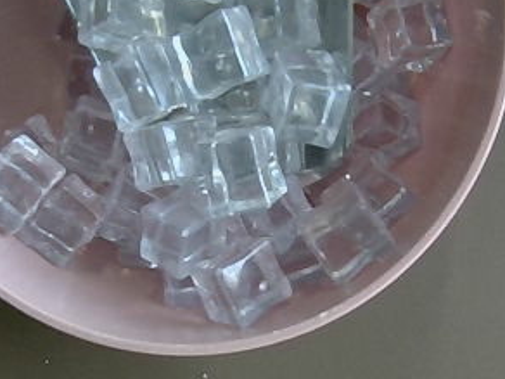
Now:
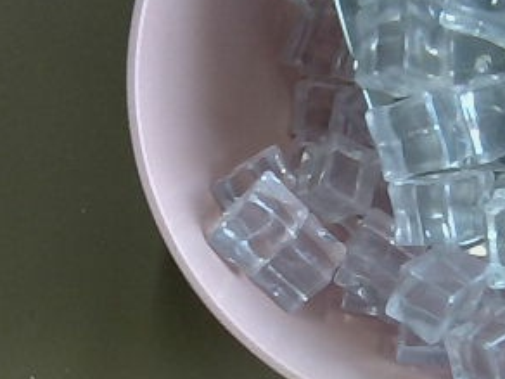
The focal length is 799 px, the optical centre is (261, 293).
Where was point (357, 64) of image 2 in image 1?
[79, 26]
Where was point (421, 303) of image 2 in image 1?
[166, 242]
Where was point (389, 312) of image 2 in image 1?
[145, 256]
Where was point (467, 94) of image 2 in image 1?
[175, 44]
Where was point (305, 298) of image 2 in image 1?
[72, 252]
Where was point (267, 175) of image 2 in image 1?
[20, 138]
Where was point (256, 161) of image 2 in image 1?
[21, 129]
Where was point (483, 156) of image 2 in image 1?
[199, 100]
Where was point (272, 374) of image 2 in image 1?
[78, 339]
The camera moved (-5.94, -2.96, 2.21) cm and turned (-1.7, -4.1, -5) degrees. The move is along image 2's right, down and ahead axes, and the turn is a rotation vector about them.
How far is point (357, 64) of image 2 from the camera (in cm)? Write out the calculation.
In image 1: (79, 26)
Lens distortion: small
Without the rotation = (79, 26) rotated by (1.7, 4.1, 5) degrees = (161, -9)
Parallax in x = 161 - 357 = -196 px
Pixels from centre = 161 - 261 = -100 px
Depth = (focal length × move right - pixels from centre × move ahead) / parallax = (799 × (-5.94) - (-100) × 2.21) / (-196) = (-4746.06 - (-221)) / (-196) = -4525.06 / (-196) = 23.1 cm
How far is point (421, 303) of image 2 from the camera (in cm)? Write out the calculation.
In image 1: (166, 242)
Lens distortion: small
Without the rotation = (166, 242) rotated by (1.7, 4.1, 5) degrees = (229, 213)
Parallax in x = 229 - 421 = -192 px
Pixels from centre = 229 - 261 = -32 px
Depth = (focal length × move right - pixels from centre × move ahead) / parallax = (799 × (-5.94) - (-32) × 2.21) / (-192) = (-4746.06 - (-70.72)) / (-192) = -4675.34 / (-192) = 24.4 cm
